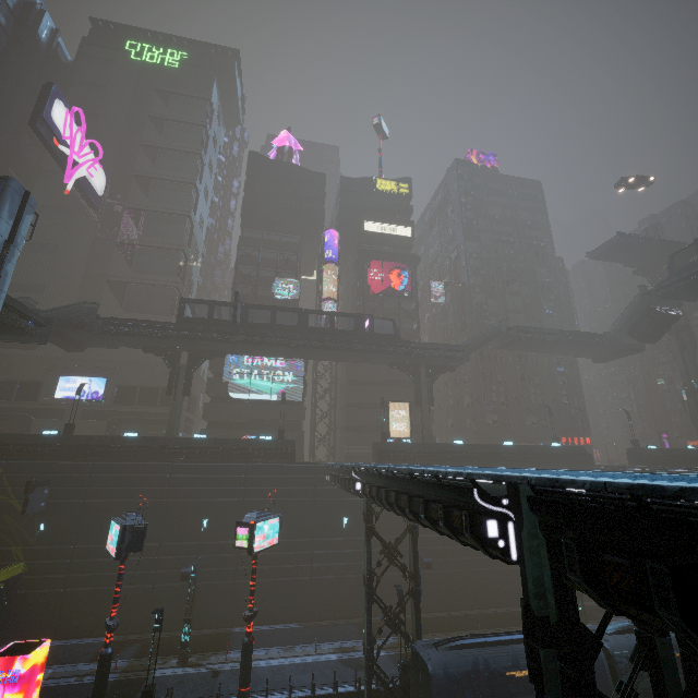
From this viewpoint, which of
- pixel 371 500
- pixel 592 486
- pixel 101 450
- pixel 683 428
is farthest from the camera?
pixel 683 428

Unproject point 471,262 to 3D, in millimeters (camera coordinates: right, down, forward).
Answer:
(19039, -13454, 54156)

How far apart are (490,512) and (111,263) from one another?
56390mm

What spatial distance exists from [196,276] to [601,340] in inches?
2369

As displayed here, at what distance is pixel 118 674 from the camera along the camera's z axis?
20828 millimetres

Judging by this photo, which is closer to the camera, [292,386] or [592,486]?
[592,486]

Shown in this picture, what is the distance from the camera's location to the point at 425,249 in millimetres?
70188

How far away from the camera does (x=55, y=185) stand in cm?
5016

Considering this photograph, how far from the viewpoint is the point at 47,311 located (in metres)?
25.4

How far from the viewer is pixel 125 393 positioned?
44062 millimetres

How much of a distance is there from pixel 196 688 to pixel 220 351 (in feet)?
84.1

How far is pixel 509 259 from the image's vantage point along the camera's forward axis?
183ft

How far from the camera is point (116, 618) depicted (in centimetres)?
1609

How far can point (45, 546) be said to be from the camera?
26.0 m

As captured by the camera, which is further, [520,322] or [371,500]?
[520,322]

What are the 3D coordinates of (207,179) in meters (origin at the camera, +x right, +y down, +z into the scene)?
(-24.99, -30.01, 61.75)

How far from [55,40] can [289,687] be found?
95641mm

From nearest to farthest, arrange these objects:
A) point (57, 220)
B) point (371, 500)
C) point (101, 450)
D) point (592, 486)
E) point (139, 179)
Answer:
point (592, 486) < point (371, 500) < point (101, 450) < point (57, 220) < point (139, 179)

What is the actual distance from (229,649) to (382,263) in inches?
1722

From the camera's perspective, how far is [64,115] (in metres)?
41.3

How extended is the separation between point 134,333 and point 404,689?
3304 centimetres

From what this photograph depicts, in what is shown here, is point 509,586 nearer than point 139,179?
Yes

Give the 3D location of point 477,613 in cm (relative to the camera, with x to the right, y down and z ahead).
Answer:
(1095, 2259, 2981)
